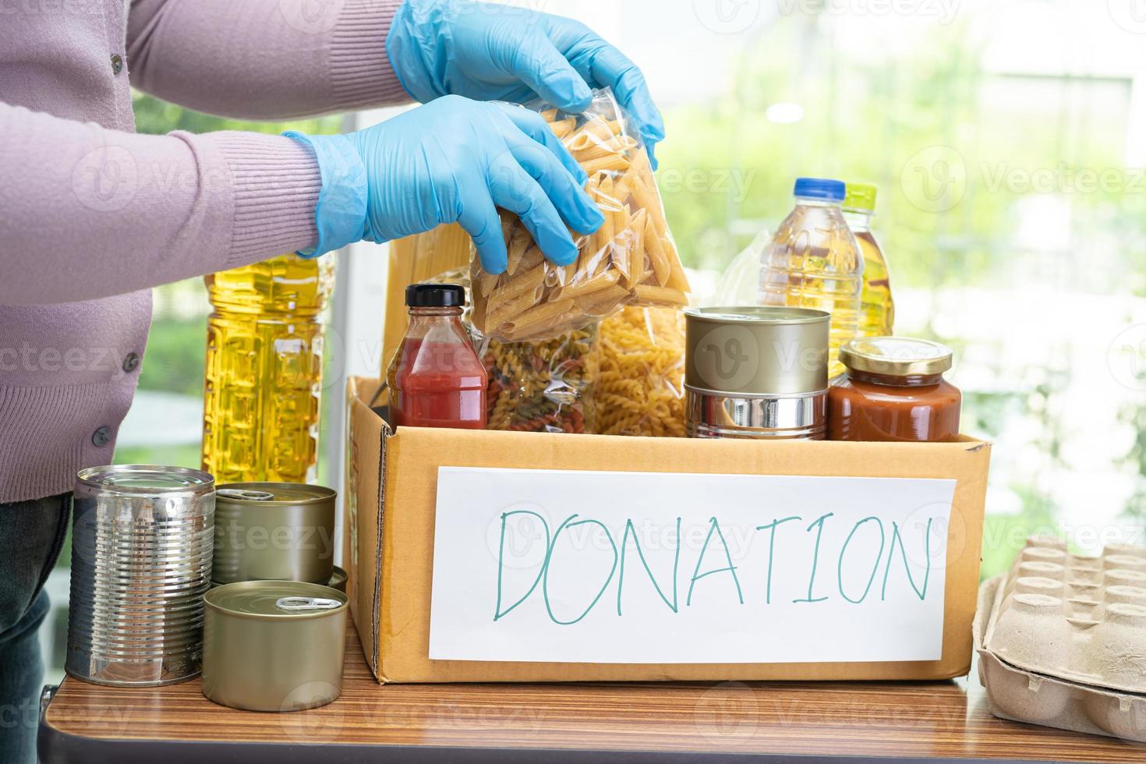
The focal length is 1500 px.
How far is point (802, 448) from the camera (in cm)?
82.5
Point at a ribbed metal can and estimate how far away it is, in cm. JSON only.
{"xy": [140, 573], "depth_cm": 78.0}
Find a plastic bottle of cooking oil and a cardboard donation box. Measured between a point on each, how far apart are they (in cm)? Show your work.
Plastic bottle of cooking oil: at (265, 369), depth ≈ 102.0 cm
Cardboard donation box: at (660, 553), depth ≈ 82.0 cm
Gap in the image plane ≈ 27.7 cm
Depth gap = 102.0 − 82.0 = 20.0 cm
Distance = √(gap in the image plane² + depth gap²) = √(27.7² + 20.0²) = 34.2 cm
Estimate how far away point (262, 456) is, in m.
1.017
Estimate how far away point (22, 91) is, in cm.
85.9
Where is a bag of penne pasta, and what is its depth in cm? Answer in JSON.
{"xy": [602, 254], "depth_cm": 85.5}
